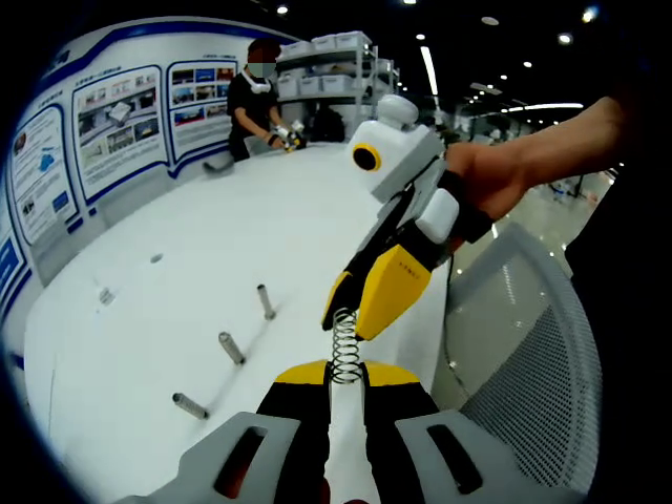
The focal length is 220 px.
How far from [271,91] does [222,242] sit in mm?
1407

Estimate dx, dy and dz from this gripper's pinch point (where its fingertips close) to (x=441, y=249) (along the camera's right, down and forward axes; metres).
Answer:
(0.062, -0.064, 0.019)

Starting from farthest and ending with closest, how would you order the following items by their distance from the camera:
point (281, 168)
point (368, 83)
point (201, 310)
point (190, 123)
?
point (368, 83) → point (190, 123) → point (281, 168) → point (201, 310)

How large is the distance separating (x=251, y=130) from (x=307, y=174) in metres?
0.743

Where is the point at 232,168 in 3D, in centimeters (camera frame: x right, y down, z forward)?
(-53.7, -44.2, 95.1)

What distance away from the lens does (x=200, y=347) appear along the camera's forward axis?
24.6cm

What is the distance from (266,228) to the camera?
1.653 feet

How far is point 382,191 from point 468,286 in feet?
0.769

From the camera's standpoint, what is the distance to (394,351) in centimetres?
25.9

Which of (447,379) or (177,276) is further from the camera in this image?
(177,276)

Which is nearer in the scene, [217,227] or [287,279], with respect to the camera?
[287,279]

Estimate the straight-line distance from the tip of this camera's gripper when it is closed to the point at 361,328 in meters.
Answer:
0.021

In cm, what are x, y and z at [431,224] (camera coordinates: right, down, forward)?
(5.5, -2.0, 12.7)

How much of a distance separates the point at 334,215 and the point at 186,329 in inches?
16.54

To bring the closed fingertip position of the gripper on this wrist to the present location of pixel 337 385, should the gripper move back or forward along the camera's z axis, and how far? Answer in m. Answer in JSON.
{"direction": "forward", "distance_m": 0.107}

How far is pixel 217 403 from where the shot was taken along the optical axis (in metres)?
0.188

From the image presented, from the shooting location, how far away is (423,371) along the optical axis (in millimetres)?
233

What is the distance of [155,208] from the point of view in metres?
0.671

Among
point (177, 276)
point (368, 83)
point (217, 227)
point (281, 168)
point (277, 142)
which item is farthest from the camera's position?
point (368, 83)

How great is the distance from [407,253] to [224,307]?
0.976 feet

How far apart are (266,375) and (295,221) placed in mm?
381

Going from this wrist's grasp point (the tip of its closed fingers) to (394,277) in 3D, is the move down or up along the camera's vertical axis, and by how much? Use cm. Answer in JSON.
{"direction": "up", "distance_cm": 4.7}

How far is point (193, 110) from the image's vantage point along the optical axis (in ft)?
5.033

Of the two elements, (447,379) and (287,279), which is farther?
(287,279)

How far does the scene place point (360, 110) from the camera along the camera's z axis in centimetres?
194.6

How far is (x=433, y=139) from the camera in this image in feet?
0.518

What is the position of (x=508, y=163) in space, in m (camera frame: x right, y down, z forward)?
(0.156, -0.088, 0.150)
